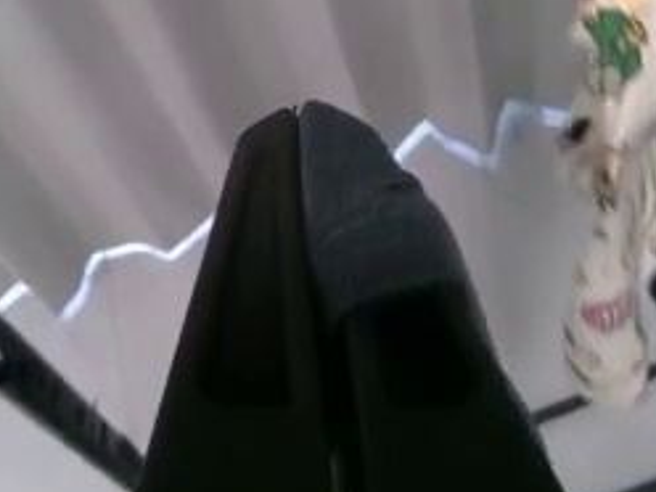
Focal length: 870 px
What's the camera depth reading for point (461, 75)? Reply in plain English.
It's 4.6 feet away.
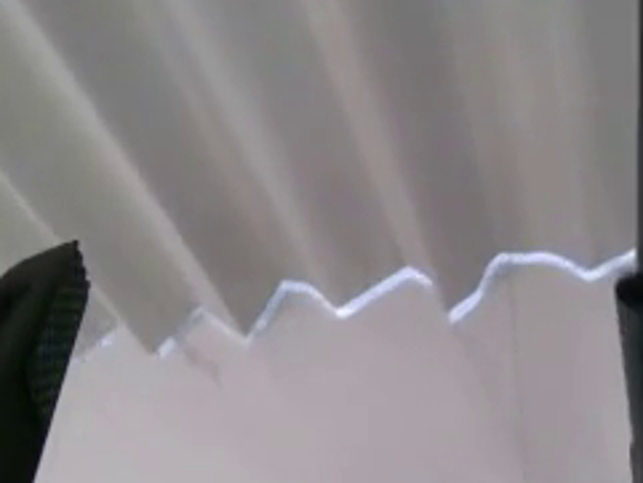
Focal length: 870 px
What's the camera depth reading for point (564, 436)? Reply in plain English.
It's 4.0 feet away.
